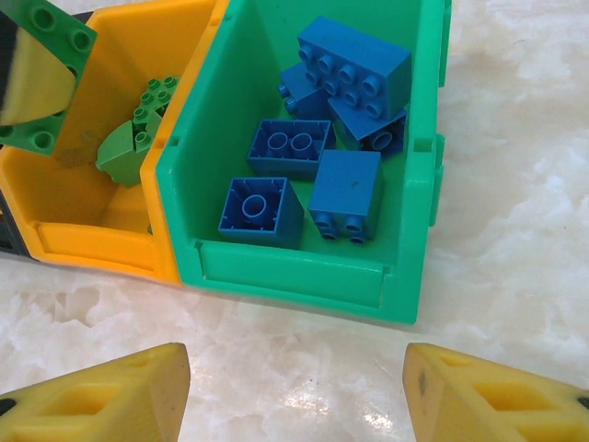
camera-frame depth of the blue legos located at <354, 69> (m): 0.184
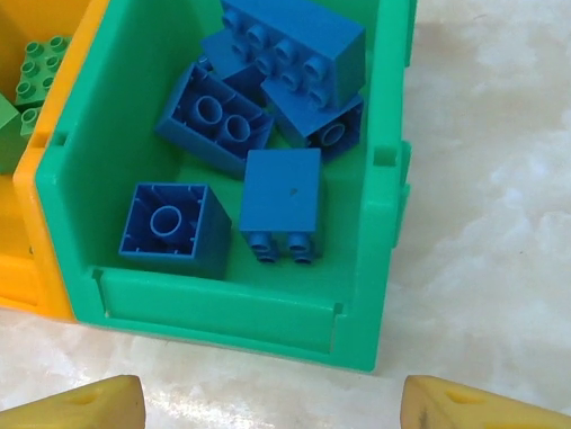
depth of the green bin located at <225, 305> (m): 0.157
